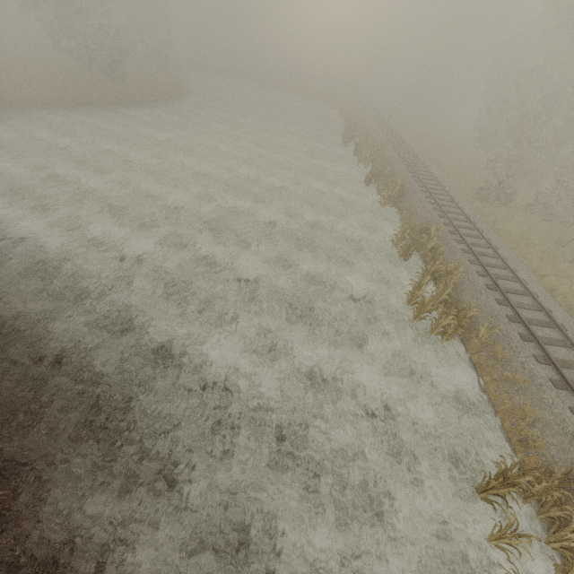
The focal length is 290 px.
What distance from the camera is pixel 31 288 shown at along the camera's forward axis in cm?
1038

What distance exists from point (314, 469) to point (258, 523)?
5.88ft

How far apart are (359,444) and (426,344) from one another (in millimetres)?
5263

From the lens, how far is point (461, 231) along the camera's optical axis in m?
17.4

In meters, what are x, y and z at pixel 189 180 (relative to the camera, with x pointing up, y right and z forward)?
(7.13, -6.53, 19.25)

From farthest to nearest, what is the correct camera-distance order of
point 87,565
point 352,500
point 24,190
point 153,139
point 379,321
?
point 153,139
point 24,190
point 379,321
point 352,500
point 87,565

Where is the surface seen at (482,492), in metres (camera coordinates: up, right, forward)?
(-5.33, 5.05, 7.43)

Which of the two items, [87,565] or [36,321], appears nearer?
[87,565]

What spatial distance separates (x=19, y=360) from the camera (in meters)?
8.34

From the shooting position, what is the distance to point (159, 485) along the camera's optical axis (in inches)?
265

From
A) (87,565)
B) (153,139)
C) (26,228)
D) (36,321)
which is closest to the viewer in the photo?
(87,565)

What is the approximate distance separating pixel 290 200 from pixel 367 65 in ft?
110

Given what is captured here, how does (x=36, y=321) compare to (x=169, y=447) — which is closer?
(x=169, y=447)

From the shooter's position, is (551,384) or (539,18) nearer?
(551,384)

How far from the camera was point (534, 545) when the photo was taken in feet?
23.2

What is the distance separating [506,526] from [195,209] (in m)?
17.4

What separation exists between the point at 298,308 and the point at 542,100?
103 ft

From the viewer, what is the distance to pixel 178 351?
946 centimetres
